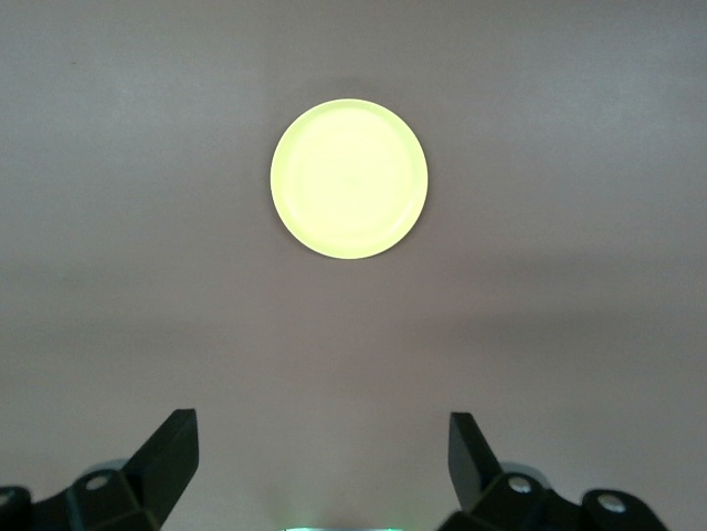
Point (625, 397) is less than 60 in from camera, true?
yes
Estimate depth: the yellow plate. Tell me briefly. Answer None if you can't see it.
The yellow plate sits 20.3 in from the camera.
Let me know the depth of point (581, 180). Tell me briefly.
The scene depth at point (581, 180) is 20.4 in.
